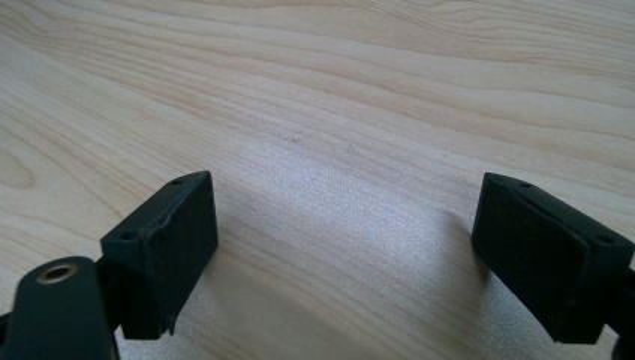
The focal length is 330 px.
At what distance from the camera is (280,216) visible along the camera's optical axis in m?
0.107

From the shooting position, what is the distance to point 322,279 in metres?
0.098

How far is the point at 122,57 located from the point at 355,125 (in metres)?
0.103

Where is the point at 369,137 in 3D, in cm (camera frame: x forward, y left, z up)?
(12.1, -1.9, 1.6)

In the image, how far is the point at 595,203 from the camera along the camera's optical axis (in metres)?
0.109

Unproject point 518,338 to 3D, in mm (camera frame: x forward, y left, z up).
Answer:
(91, -57, -45)

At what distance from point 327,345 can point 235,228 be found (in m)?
0.045

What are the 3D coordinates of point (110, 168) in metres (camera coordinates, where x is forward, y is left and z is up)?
(0.114, 0.073, 0.004)

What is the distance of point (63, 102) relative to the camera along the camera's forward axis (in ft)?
0.416

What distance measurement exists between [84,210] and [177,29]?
8.8cm

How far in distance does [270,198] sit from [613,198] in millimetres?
117

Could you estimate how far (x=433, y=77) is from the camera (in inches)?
5.26

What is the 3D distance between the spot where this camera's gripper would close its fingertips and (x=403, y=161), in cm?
2.6

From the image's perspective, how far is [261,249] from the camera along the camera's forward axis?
0.102 m

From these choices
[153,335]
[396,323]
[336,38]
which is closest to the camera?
[153,335]

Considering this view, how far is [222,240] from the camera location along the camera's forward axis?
0.103m

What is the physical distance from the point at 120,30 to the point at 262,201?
0.108m

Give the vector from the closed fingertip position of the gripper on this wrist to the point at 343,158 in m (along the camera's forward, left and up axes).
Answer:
(0.004, -0.001, 0.014)

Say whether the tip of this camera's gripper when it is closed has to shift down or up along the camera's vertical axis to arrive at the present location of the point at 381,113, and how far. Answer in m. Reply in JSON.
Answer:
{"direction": "up", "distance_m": 0.032}

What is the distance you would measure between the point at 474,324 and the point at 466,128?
2.71 inches

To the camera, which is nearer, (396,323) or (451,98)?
(396,323)

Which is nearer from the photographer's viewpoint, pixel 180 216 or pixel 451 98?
pixel 180 216

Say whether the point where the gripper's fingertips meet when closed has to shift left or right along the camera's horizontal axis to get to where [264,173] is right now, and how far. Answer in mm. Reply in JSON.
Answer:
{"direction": "left", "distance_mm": 27}

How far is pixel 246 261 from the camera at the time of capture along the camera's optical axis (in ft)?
0.330

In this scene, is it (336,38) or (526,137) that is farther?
(336,38)

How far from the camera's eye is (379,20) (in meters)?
0.148

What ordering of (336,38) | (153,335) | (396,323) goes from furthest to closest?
(336,38) > (396,323) > (153,335)
